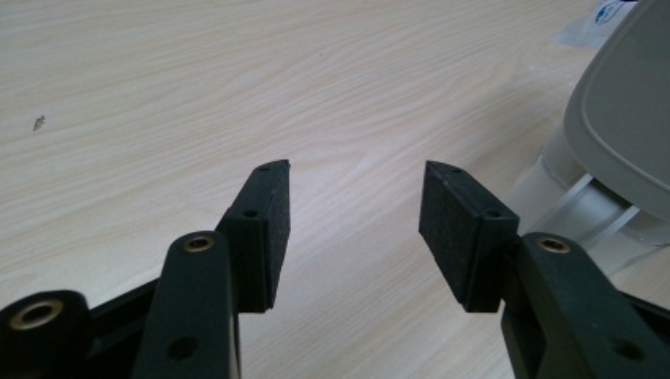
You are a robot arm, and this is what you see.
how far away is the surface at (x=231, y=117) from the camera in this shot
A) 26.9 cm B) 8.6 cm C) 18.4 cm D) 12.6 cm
A
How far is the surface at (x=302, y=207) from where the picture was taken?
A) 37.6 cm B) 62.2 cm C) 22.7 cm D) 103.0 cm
C
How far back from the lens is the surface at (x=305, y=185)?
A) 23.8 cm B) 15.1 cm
A
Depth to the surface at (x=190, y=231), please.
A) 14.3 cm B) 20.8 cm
B
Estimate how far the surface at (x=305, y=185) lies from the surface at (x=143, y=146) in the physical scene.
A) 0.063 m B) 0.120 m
B
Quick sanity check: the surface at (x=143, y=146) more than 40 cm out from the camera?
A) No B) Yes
A
